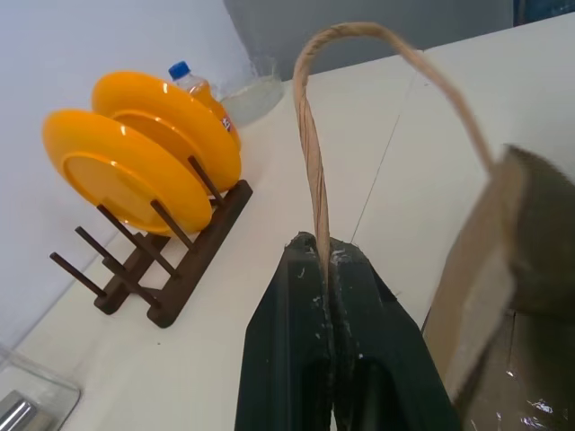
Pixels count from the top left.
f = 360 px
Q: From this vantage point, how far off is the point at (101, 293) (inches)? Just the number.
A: 16.1
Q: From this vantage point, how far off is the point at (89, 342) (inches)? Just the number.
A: 15.6
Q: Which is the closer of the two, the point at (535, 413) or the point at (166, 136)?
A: point at (535, 413)
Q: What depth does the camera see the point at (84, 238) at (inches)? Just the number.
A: 15.5
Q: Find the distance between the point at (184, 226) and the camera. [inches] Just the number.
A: 15.4
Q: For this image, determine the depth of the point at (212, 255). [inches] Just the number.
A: 16.1
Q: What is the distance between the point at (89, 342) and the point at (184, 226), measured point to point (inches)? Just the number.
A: 6.7
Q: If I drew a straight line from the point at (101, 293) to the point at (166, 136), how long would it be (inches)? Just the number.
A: 7.7
